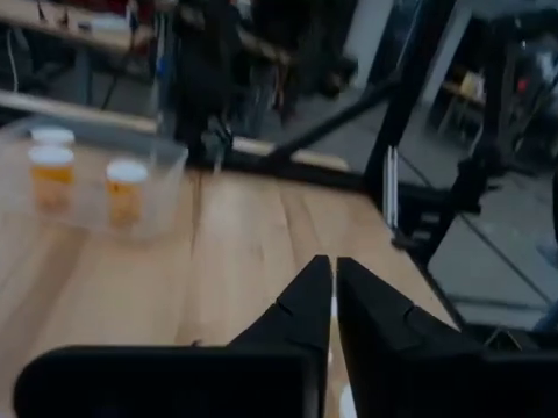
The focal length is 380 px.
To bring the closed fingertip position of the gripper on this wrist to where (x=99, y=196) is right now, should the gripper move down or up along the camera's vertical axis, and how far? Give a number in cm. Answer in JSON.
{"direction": "up", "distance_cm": 3.4}

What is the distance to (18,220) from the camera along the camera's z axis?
1.501 ft

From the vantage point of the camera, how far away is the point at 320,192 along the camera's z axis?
74.5 cm

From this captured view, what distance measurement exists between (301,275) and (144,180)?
1.348ft

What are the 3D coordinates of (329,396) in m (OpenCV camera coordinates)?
(0.047, 0.173, 0.341)

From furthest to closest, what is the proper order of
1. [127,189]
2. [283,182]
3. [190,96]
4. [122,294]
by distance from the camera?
[283,182] > [190,96] > [127,189] > [122,294]

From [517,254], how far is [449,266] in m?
0.87

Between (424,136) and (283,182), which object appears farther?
(424,136)

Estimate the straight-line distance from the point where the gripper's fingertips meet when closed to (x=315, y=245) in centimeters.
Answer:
46.2

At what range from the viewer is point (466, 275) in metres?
2.33

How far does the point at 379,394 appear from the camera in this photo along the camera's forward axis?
6.8 centimetres

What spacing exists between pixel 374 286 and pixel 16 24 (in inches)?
92.89

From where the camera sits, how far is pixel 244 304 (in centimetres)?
42.2

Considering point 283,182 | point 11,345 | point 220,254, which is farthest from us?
point 283,182

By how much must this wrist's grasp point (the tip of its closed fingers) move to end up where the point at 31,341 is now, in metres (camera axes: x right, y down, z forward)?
(-0.223, 0.091, 0.216)

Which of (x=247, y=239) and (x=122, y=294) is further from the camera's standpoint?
(x=247, y=239)

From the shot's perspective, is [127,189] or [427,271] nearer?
[127,189]

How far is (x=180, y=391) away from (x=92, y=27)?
2.50m

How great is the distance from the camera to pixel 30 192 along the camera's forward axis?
456 mm

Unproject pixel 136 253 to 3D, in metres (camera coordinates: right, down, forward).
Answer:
(-0.167, 0.053, 0.454)

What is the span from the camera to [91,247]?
17.56 inches

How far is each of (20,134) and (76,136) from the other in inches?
4.35

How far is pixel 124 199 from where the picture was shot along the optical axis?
1.499 ft

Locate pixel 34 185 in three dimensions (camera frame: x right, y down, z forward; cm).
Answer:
(-28.2, -2.7, 45.2)

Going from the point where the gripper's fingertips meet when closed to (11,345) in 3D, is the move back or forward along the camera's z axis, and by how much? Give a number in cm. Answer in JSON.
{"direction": "forward", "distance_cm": 20.9}

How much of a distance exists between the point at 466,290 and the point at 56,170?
2.28 meters

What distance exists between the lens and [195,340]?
0.36m
